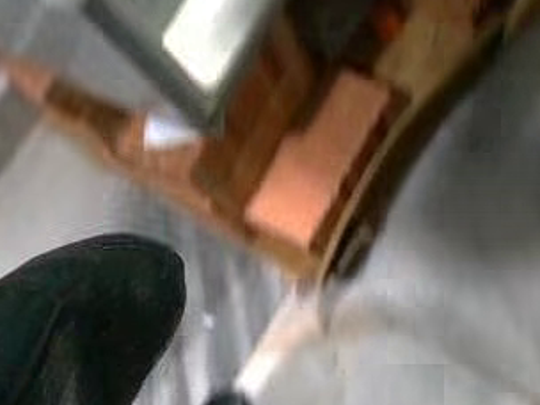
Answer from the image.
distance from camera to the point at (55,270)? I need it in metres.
0.083 m
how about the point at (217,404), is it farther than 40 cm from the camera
Yes
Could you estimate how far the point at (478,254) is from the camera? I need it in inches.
28.3 in
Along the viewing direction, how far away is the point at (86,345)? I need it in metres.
0.079 m
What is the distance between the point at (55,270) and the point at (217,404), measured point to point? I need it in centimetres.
66.7 cm
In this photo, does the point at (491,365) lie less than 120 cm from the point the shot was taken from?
Yes
